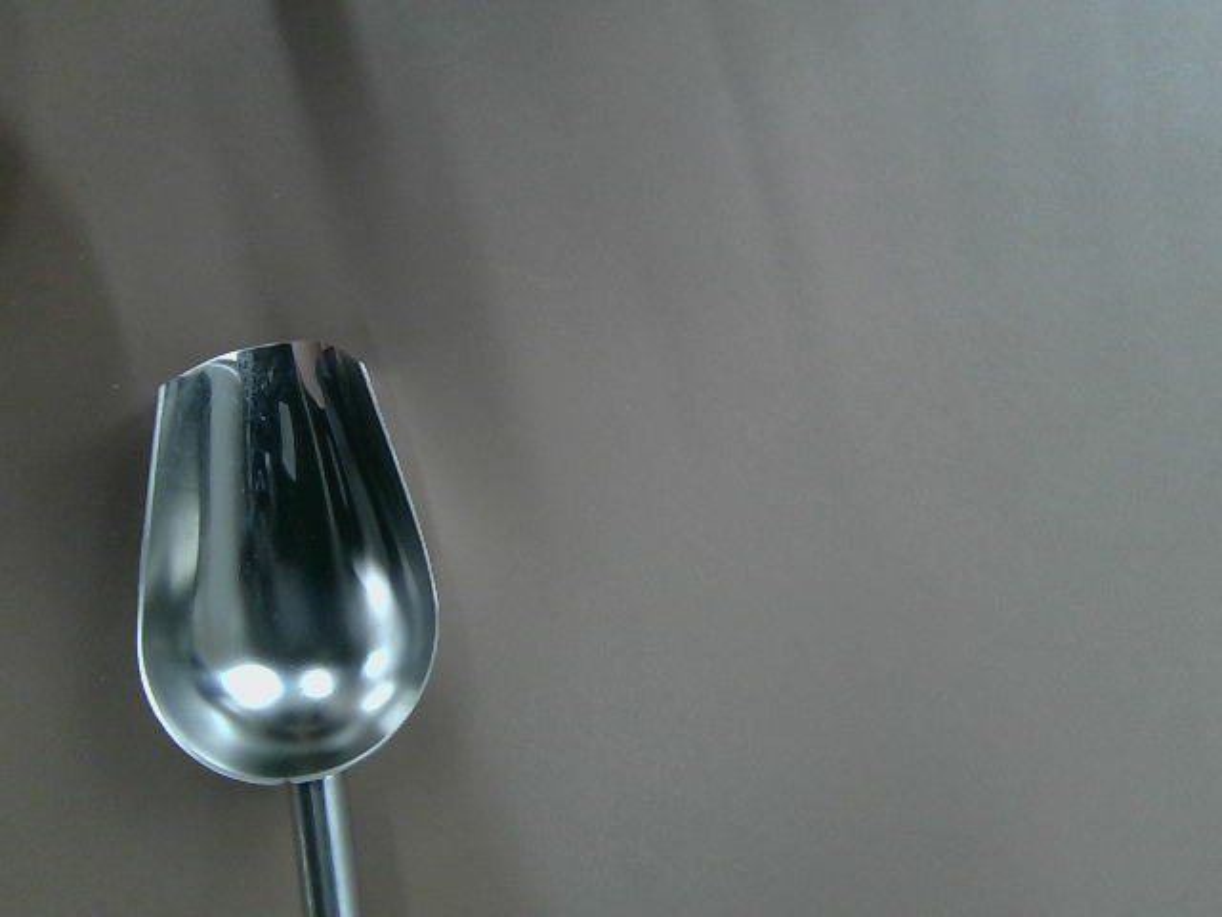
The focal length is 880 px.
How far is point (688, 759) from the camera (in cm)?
34.4
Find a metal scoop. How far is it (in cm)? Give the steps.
Location: (289, 575)
Edge pixels: (138, 629), (436, 629)
Size in the image = 436 - 138 = 298 px
Real size ~ 9.7 cm
Distance = focal length * real size / size in the image = 880 * 9.7 / 298 = 28.6 cm
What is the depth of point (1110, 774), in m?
0.355
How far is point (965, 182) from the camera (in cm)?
33.7
